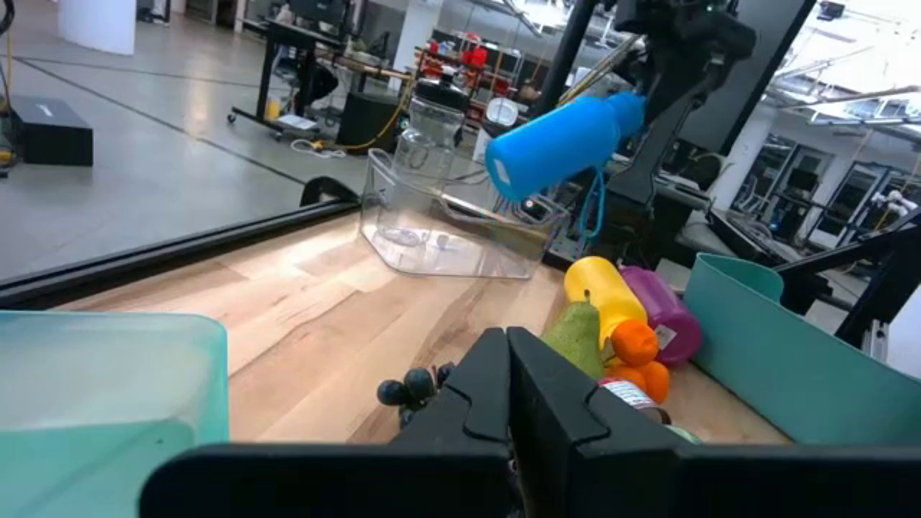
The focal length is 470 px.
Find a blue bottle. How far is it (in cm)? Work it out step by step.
Location: (567, 141)
Edges: (555, 111), (582, 170)
Size in the image = √((582 − 555)² + (170 − 111)²) = 65 px
True size ≈ 6.8 cm
Distance = focal length × true size / size in the image = 470 × 6.8 / 65 = 49.2 cm
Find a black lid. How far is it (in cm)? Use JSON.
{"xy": [439, 92], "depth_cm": 56.0}
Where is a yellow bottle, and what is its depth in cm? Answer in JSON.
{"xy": [593, 278], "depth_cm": 53.7}
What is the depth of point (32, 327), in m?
0.243
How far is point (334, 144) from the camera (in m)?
4.182
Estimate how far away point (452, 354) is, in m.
0.416
